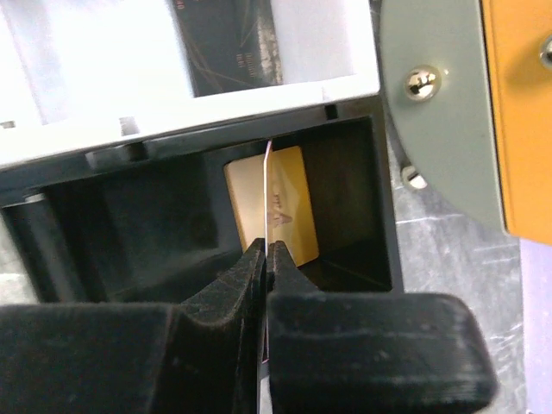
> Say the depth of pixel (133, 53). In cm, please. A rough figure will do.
19 cm.
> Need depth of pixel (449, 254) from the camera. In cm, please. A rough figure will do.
35 cm.
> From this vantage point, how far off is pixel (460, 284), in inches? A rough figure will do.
14 in.
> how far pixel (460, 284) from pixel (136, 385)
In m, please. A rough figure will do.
0.40 m.
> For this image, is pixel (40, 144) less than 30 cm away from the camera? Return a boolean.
True
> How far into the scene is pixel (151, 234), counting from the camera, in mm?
202 mm.
